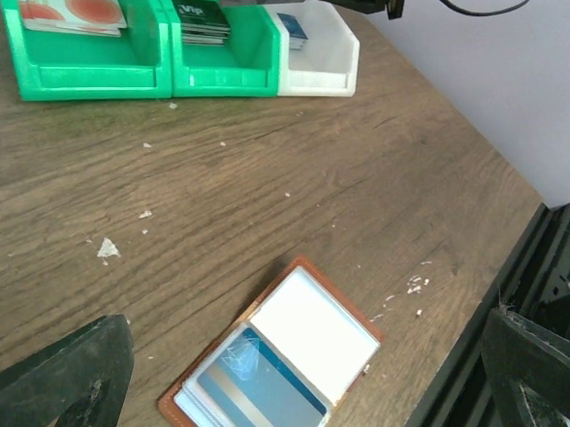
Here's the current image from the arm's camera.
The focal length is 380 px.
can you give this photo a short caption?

a gripper reaches over a wooden table toward a small tray of cards, with plastic bins at the back.

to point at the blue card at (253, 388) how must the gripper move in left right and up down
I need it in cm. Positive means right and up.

[-3.7, -16.4]

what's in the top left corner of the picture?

it's a green plastic bin with some red and white cards or packets in it.

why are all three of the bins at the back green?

they aren't all green, since the one on the right is white.

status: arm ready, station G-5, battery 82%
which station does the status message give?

station G-5

